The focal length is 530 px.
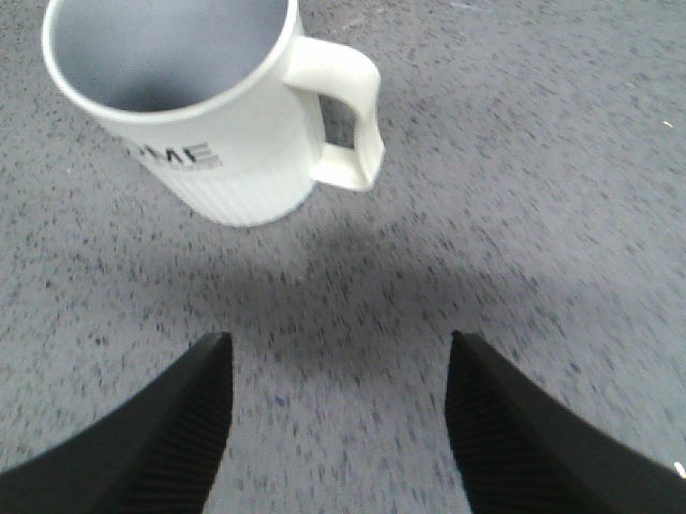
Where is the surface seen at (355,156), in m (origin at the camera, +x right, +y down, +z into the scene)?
(0.007, -0.040, 0.238)

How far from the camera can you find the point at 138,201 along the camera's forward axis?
0.855 feet

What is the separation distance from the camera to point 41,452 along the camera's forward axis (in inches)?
8.91

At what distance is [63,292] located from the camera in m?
0.249

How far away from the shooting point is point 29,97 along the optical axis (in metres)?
0.285

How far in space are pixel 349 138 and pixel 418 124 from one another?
1.34 inches

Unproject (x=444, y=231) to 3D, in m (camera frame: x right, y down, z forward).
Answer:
(0.047, -0.006, 0.239)

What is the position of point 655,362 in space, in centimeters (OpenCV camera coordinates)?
(12.8, 4.8, 21.6)

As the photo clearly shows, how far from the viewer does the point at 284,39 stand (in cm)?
16.3

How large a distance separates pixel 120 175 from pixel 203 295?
0.260 feet

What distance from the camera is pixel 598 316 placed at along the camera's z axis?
223 millimetres

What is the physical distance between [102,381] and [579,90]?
25.8 cm

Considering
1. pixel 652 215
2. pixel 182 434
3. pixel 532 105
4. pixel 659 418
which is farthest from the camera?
pixel 532 105

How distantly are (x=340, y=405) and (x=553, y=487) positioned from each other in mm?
159

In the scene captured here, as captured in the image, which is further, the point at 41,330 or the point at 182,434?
the point at 41,330

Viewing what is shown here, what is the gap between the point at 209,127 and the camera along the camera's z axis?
0.545ft

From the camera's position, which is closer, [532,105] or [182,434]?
[182,434]

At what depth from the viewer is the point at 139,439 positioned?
7.2cm

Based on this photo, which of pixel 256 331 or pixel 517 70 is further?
pixel 517 70

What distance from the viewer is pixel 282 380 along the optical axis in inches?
8.80

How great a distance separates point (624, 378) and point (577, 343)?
22 mm

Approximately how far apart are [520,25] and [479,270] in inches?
5.20

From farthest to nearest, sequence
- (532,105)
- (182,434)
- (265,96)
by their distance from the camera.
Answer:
1. (532,105)
2. (265,96)
3. (182,434)
